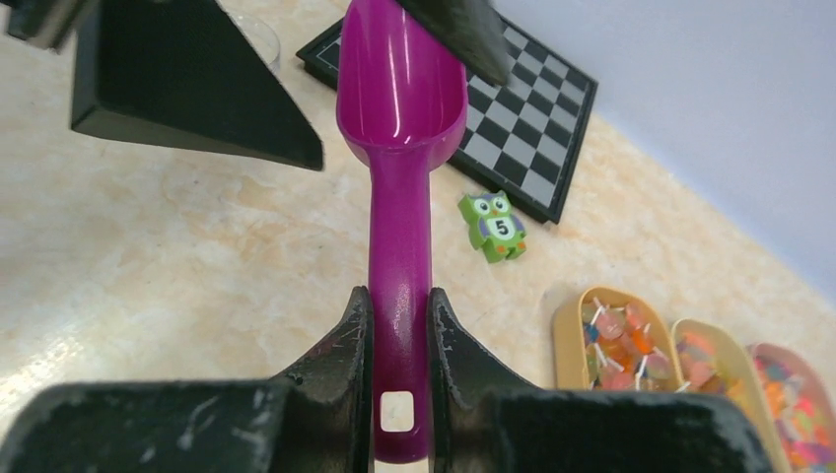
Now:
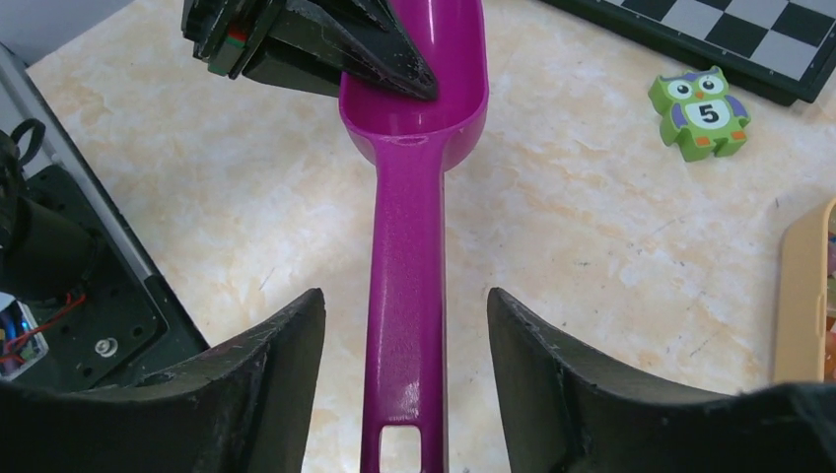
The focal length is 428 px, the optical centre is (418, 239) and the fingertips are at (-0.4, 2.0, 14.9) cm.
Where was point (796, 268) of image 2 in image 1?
[565, 347]
